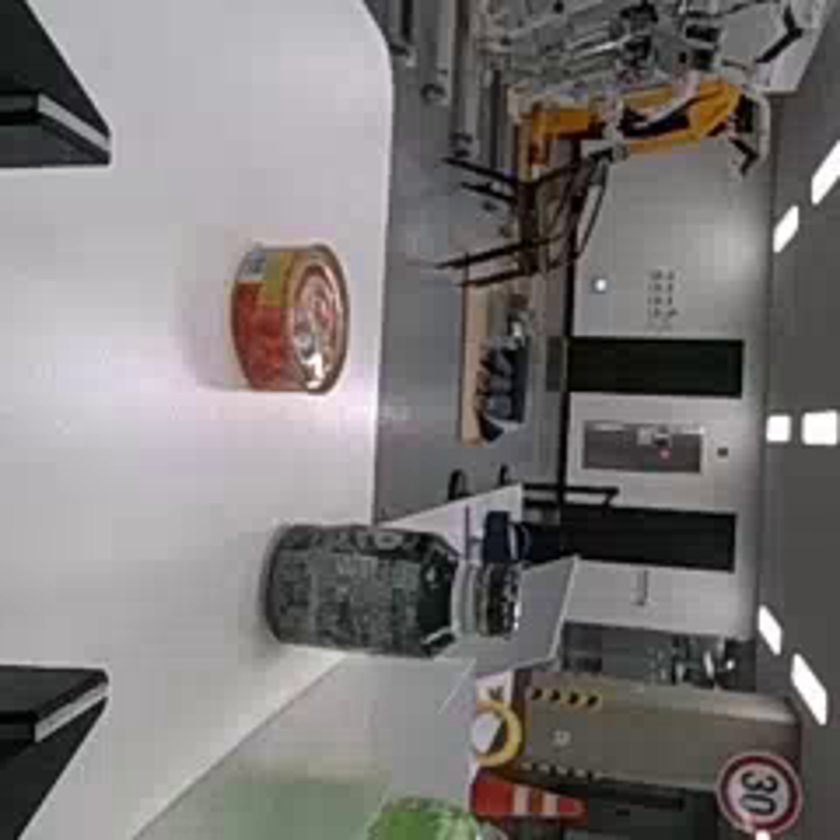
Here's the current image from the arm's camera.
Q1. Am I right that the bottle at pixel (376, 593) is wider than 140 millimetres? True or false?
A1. false

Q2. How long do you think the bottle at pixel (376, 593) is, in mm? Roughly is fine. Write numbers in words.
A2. one hundred thirty-three millimetres

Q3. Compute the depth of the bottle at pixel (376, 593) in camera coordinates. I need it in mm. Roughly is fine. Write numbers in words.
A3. three hundred eighty-seven millimetres

